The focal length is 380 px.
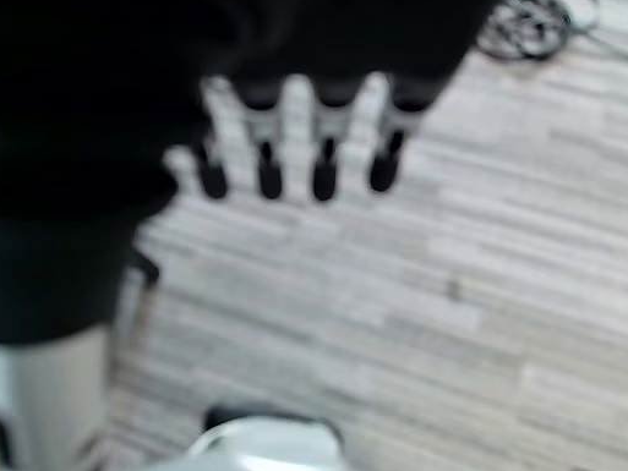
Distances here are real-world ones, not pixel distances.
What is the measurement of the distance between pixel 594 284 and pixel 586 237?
3.56 inches

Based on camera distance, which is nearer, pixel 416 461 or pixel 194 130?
pixel 194 130

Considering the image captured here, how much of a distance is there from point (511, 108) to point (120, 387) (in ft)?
3.005

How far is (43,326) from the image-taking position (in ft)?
0.222

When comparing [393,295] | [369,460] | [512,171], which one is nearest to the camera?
[369,460]

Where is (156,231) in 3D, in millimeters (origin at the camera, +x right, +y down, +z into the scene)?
(-286, -6, 698)

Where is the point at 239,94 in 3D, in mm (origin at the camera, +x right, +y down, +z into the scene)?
(-23, -44, 124)

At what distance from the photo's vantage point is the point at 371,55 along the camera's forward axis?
9.1cm

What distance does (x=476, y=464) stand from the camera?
1.819ft

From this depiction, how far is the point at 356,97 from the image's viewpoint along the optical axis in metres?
0.126

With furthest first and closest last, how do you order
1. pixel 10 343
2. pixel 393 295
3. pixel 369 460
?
pixel 393 295
pixel 369 460
pixel 10 343

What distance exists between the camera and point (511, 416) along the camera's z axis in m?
0.585

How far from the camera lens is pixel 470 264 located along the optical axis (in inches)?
27.21

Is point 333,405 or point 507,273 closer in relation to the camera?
point 333,405

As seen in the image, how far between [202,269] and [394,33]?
0.630m

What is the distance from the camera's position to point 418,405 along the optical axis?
0.586m

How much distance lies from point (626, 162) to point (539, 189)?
20.4 cm

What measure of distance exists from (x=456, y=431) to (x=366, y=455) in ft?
0.464

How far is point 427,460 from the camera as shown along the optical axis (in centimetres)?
55.4

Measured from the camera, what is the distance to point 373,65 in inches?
3.66

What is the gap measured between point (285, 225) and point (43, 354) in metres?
0.642

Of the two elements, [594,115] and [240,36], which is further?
[594,115]

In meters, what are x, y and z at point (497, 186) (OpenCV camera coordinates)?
(0.356, -0.094, 0.763)
